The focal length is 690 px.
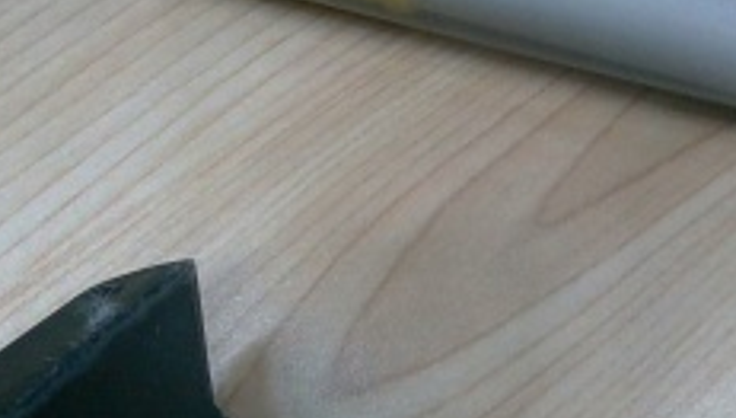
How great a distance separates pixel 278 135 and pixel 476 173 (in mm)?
35

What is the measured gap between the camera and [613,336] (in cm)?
9.9

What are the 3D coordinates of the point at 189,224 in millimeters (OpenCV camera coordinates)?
(-28, 3, 117)

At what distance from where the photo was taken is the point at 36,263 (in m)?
0.117

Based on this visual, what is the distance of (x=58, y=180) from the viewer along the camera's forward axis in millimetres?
125

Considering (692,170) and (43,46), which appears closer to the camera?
(692,170)

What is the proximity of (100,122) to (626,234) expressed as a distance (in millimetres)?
91

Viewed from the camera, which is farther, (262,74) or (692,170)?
(262,74)

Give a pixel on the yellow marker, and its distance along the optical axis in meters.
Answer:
(667, 20), 0.104 meters

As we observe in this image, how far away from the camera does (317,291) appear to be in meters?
0.109

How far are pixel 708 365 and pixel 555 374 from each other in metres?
0.023

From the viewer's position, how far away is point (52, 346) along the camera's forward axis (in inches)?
2.75

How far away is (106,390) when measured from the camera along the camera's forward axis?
0.070 meters

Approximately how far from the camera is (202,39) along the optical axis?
0.136 metres

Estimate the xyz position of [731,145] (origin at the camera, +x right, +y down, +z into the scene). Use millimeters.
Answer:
(62, -11, 112)

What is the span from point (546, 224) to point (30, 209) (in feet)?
0.275

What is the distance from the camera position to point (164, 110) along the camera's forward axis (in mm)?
129

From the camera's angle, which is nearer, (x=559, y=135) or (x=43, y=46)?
(x=559, y=135)
